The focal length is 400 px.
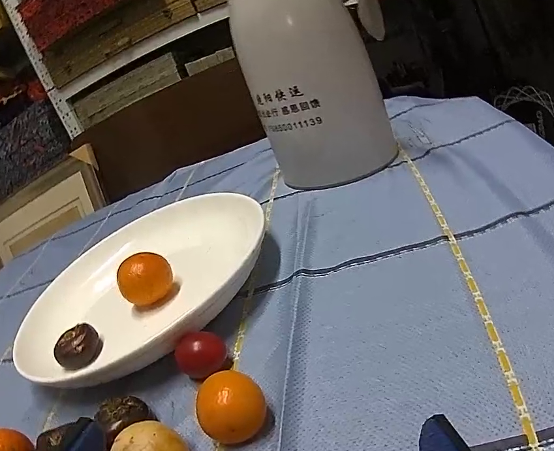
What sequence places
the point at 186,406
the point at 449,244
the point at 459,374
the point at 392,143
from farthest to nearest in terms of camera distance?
the point at 392,143, the point at 449,244, the point at 186,406, the point at 459,374

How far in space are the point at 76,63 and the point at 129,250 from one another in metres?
1.046

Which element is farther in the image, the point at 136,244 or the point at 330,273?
the point at 136,244

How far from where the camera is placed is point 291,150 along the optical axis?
0.429m

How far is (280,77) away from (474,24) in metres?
1.613

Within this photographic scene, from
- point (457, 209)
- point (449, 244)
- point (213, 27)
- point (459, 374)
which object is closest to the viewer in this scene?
point (459, 374)

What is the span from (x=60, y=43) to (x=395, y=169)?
1212 mm

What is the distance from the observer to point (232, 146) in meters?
1.243

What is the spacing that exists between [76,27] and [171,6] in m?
0.295

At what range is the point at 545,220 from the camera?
0.240m

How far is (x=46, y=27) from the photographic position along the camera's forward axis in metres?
1.009

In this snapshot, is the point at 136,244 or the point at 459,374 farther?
the point at 136,244

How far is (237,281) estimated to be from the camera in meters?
0.271

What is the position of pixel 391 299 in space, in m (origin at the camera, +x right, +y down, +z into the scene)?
(0.072, 0.044, 0.241)

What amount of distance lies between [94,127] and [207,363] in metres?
1.233

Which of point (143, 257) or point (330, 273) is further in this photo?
point (143, 257)

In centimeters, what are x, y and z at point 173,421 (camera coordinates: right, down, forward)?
(-6.2, 11.4, 21.2)

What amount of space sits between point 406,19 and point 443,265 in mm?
1069

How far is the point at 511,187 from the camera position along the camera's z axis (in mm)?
292

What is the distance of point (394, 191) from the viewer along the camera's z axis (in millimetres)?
367

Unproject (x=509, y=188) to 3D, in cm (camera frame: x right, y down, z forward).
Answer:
(18.9, -3.9, 29.1)

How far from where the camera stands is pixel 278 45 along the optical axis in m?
0.372

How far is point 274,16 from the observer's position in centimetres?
36.2
